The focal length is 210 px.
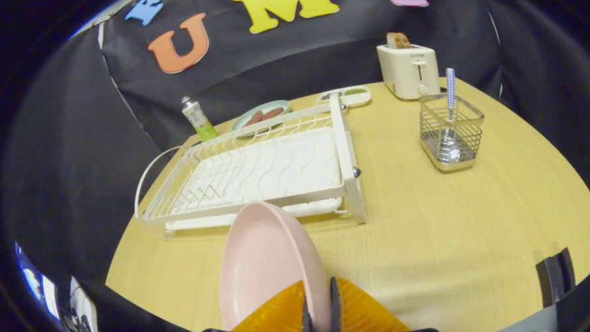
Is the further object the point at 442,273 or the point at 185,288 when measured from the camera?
the point at 185,288

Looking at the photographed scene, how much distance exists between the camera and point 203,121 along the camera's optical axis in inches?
24.70

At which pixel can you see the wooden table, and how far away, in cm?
[457, 244], 16.7 cm

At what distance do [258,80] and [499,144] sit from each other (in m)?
0.818

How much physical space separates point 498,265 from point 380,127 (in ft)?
1.224

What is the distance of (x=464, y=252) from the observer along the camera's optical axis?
154 millimetres

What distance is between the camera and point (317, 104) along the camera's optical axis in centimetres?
64.8

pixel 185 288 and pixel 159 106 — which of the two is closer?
pixel 185 288

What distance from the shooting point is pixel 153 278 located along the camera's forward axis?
285 mm

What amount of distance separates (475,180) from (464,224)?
0.297ft

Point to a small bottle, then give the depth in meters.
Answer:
(198, 118), 0.612 meters

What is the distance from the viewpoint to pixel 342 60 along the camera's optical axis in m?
0.711

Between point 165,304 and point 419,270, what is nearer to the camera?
point 419,270

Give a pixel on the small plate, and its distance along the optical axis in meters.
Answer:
(261, 115), 0.697 meters

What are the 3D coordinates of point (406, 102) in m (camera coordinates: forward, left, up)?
(0.508, -0.293, 0.213)

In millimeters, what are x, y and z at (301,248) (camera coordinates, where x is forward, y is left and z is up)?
(115, -3, -54)

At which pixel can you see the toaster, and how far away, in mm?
[408, 70], 422 mm

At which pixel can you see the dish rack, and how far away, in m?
(254, 174), 0.403 m

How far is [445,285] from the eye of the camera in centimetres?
13.6

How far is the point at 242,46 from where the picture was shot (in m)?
0.695

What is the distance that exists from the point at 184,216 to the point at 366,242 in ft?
0.825

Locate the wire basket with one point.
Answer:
(451, 132)

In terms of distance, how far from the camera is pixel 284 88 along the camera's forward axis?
0.808 meters
